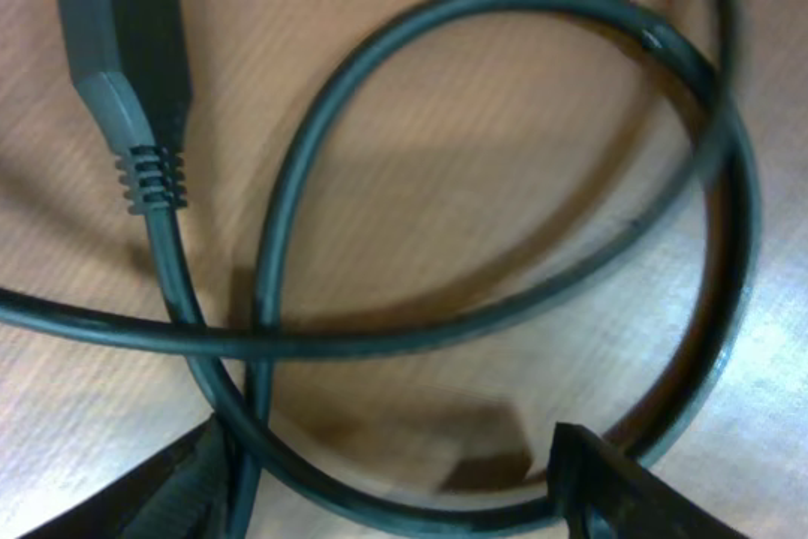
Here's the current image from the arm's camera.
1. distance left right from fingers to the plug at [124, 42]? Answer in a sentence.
I'd say 45mm to the left.
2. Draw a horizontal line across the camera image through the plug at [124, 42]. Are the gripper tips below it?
Yes.
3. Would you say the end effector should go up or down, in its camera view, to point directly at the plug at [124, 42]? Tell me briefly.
Up, in the image.
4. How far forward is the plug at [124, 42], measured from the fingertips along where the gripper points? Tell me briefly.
16mm more.
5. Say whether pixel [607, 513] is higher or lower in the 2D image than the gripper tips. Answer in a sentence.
Pixel [607, 513] is lower in the 2D image.
